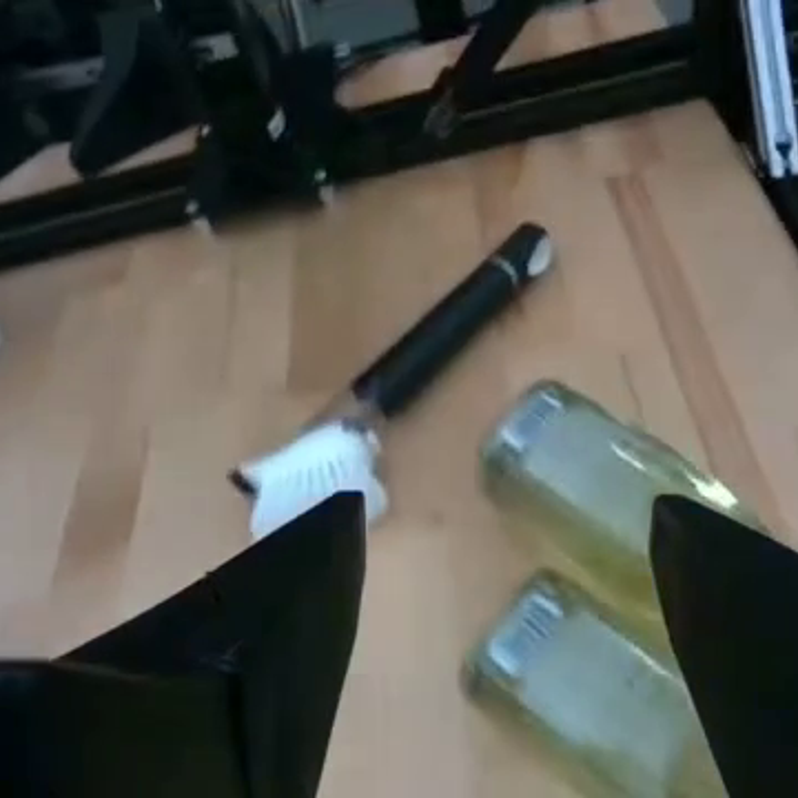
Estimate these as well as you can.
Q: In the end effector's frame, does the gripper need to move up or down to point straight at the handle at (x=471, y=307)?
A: In the gripper's own frame, the vertical direction toward the handle at (x=471, y=307) is down.
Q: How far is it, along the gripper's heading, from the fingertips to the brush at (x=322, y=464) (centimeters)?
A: Estimated 26 centimeters.
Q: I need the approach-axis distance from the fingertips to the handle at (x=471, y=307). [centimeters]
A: 35 centimeters from the fingertips.
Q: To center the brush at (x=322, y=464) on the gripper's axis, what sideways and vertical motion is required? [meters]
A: To center the brush at (x=322, y=464) on the tool axis, the gripper moves 0.08 meters left and 0.11 meters down.
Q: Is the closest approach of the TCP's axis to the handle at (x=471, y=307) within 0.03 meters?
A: Nope.
